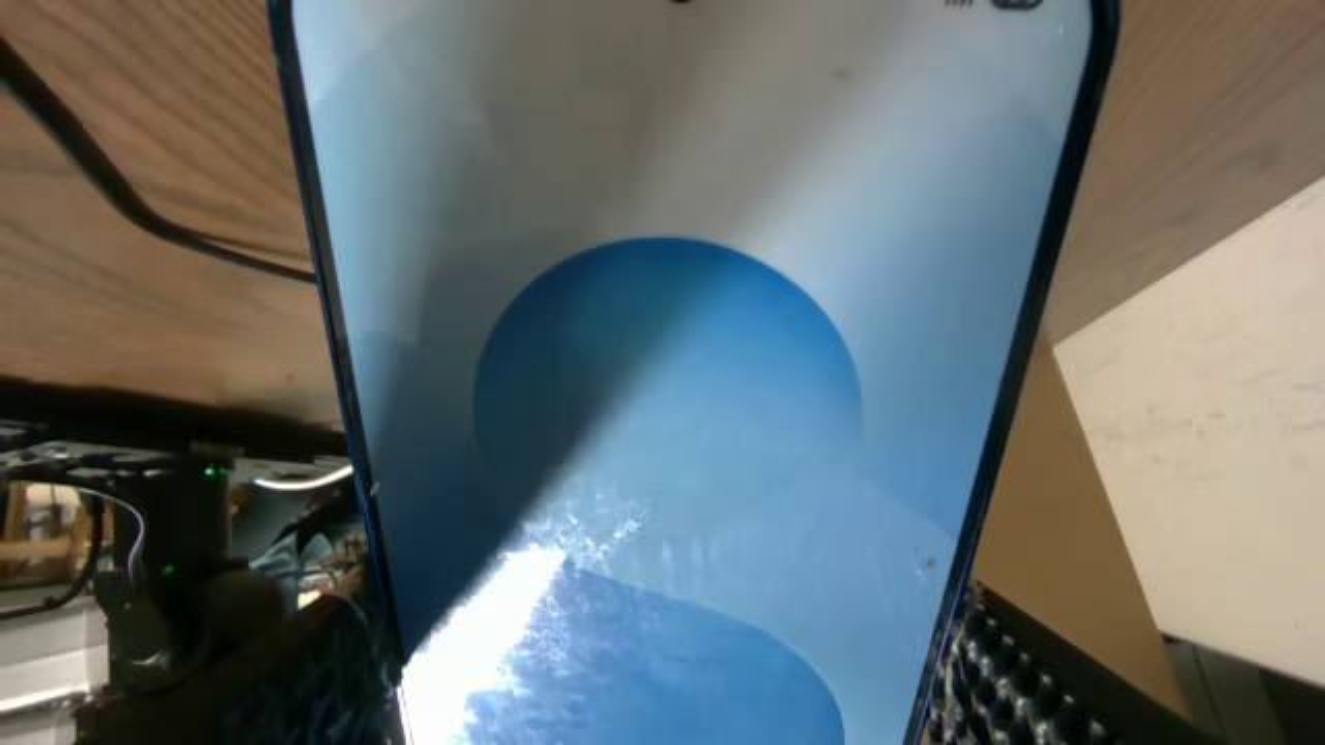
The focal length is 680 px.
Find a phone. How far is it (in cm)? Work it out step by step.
Position in the image: (688, 216)
Endpoints: (336, 371), (1023, 371)
Apparent span = 1023 - 336 = 687 px
Actual span ≈ 7.9 cm
Distance = focal length * actual span / apparent span = 680 * 7.9 / 687 = 7.8 cm
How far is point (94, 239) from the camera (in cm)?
23.2
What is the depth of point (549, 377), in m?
0.078
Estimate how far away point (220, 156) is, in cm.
20.2
